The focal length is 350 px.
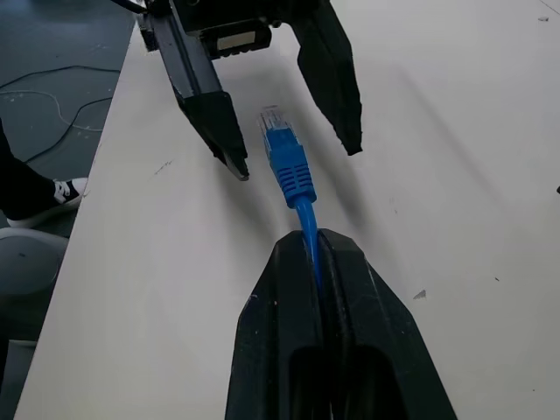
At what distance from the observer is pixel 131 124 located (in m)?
0.224

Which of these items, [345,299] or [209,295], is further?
[209,295]

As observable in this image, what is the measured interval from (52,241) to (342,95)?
1.018 feet

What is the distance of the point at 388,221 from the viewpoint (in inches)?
6.93

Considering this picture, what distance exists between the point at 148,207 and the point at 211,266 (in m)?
0.051

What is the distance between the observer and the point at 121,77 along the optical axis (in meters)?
0.257

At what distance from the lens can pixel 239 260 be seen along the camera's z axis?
16.4 centimetres

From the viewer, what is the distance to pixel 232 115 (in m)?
0.127

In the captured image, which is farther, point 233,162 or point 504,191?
point 504,191

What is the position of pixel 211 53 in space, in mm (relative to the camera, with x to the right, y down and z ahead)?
(-31, -76, 167)

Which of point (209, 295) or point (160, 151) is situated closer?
point (209, 295)

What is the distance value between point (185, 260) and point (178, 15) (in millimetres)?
105

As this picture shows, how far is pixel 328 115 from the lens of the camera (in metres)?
0.157

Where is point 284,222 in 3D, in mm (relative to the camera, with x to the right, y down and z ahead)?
(5, 6, 176)

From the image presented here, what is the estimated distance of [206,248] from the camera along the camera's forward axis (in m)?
0.168

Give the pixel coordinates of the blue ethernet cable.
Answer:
(302, 205)

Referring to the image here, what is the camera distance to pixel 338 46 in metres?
0.139

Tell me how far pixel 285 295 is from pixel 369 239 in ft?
0.369
